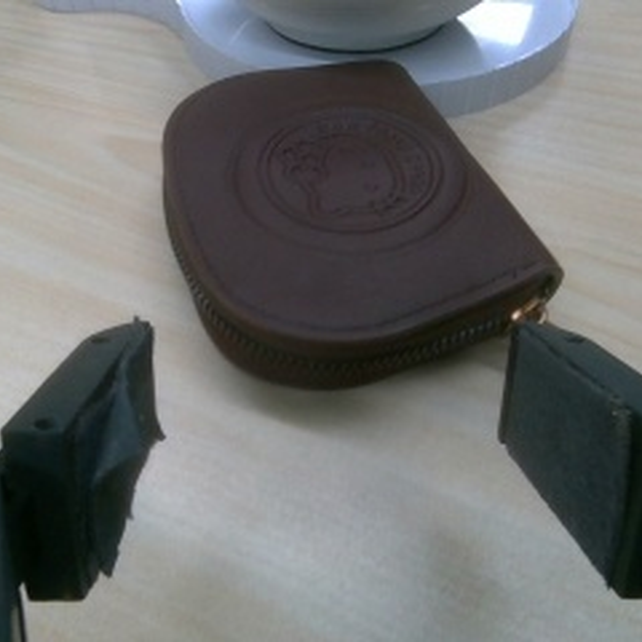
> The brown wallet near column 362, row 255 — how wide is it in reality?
3.2 inches.
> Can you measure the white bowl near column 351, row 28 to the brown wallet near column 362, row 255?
4.1 inches.
